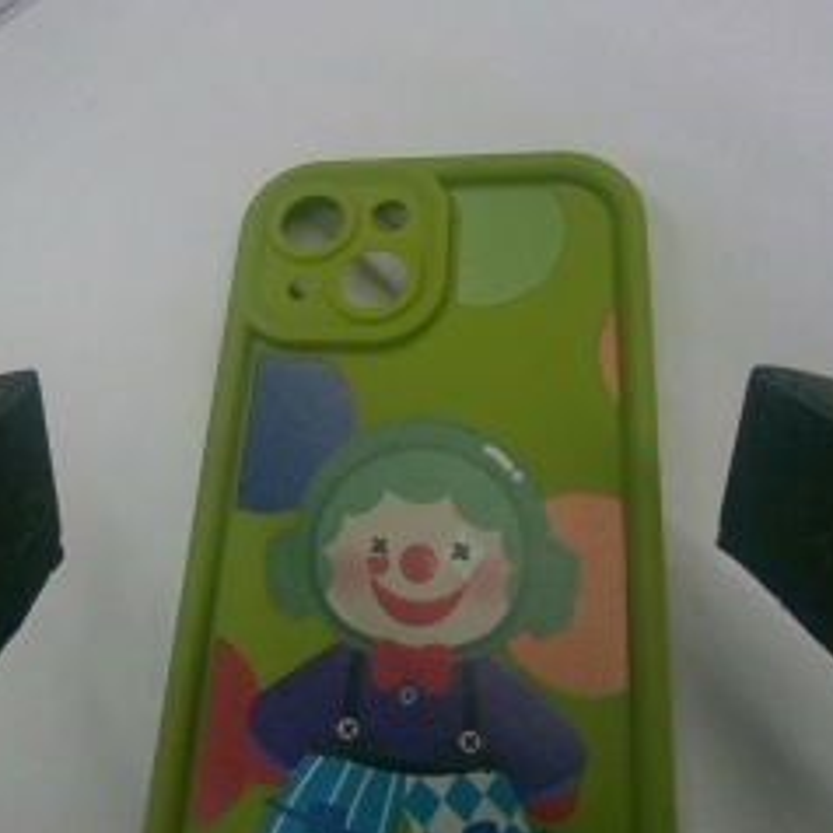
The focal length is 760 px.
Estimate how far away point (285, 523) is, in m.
0.130
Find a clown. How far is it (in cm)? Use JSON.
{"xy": [411, 736], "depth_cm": 11.3}
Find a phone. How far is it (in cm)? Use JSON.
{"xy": [421, 691], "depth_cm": 11.6}
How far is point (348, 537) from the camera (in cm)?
12.7
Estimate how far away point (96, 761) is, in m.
0.127
